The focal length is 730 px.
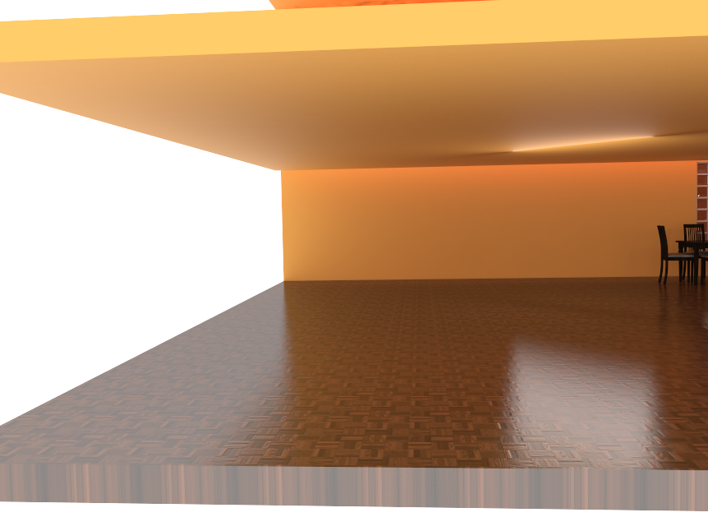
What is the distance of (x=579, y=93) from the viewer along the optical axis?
4.15 meters

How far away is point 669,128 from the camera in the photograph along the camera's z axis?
20.1ft

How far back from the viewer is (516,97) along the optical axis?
4257mm

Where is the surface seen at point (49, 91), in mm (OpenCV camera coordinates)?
(-1578, -901, 3785)

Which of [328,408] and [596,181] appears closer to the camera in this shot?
[328,408]

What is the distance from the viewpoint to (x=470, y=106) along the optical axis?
15.1ft

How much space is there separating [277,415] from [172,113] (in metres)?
2.07

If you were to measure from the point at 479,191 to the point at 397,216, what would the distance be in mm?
1318

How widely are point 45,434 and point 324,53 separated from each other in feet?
7.50

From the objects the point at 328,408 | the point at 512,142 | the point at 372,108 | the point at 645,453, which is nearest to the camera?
the point at 645,453

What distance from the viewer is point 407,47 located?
2.90 meters

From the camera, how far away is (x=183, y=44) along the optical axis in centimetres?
298

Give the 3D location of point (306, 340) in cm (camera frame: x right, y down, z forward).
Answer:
(-39, 63, 609)

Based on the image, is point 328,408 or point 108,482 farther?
point 328,408

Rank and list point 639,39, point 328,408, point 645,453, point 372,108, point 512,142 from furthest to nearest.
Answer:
point 512,142 → point 372,108 → point 328,408 → point 645,453 → point 639,39

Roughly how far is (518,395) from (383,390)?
786 millimetres

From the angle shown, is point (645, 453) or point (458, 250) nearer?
point (645, 453)

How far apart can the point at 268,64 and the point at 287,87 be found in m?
0.59

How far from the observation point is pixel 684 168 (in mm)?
10879

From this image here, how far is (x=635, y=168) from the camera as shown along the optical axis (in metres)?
10.9

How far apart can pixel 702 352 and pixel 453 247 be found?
6.17 meters

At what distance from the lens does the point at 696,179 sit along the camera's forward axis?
10895mm

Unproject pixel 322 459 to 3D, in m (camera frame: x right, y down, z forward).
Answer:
(-0.14, 0.83, 3.15)
